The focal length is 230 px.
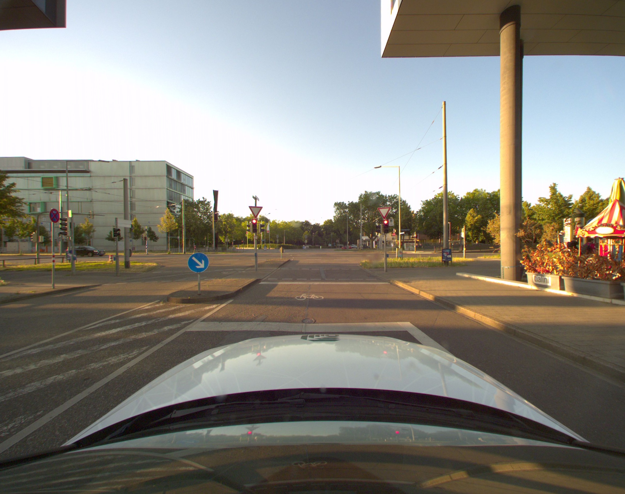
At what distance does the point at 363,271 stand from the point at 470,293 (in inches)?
323

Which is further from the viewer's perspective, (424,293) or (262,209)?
(262,209)

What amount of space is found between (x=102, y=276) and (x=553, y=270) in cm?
2104

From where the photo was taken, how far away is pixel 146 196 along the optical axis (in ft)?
225

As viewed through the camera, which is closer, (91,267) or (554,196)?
(91,267)

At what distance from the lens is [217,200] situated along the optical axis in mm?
71304

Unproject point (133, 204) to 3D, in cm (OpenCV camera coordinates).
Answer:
(-5405, -1179, 6883)

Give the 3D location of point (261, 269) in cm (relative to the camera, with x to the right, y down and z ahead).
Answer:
(-360, 153, 1507)

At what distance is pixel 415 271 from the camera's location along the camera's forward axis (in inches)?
548

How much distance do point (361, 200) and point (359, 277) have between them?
58538 millimetres

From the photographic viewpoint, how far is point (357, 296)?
7.40 m

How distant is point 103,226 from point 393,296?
89531 millimetres

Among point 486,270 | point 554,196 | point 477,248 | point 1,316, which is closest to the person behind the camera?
point 1,316

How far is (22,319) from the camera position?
549 centimetres

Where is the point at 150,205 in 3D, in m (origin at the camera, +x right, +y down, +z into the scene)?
(-48.79, -11.64, 68.73)

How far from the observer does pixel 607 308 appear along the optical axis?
5.03 meters

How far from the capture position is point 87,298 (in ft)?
25.5

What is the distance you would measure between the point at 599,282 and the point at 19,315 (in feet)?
47.4

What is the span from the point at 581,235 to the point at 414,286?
18.2 ft

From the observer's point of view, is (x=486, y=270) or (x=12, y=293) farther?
(x=486, y=270)

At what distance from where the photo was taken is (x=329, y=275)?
12.8 metres

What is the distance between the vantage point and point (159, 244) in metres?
68.8

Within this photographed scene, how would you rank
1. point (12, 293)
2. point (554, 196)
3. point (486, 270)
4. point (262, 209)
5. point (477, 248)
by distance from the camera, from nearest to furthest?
point (12, 293) < point (486, 270) < point (262, 209) < point (554, 196) < point (477, 248)
